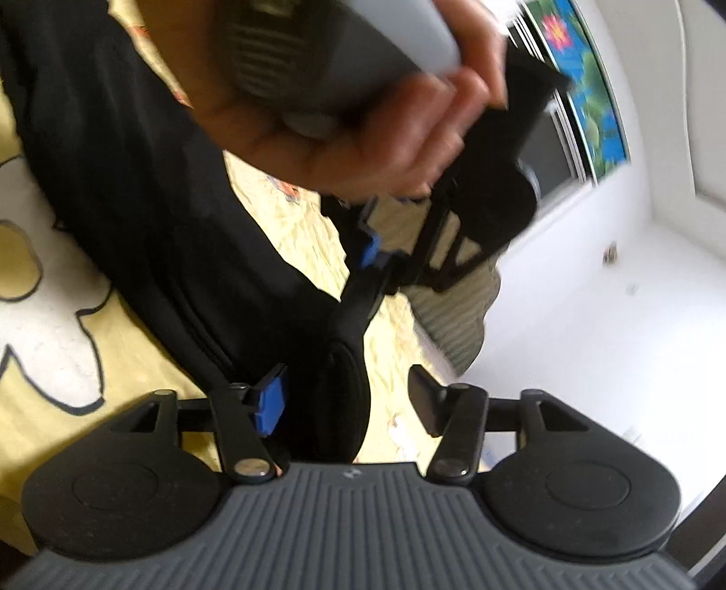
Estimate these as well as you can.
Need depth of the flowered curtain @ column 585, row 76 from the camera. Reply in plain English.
The camera is separated from the flowered curtain @ column 585, row 76 by 139.5cm.
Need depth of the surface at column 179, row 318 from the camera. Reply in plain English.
The camera is separated from the surface at column 179, row 318 by 13.6cm.
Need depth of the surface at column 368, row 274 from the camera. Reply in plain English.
The camera is separated from the surface at column 368, row 274 by 21.6cm.
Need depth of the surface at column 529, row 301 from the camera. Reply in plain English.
The camera is separated from the surface at column 529, row 301 by 220.1cm.
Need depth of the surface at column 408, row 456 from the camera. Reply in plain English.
The camera is separated from the surface at column 408, row 456 by 36.9cm.
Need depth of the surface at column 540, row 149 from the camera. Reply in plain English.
The camera is separated from the surface at column 540, row 149 by 172.4cm.
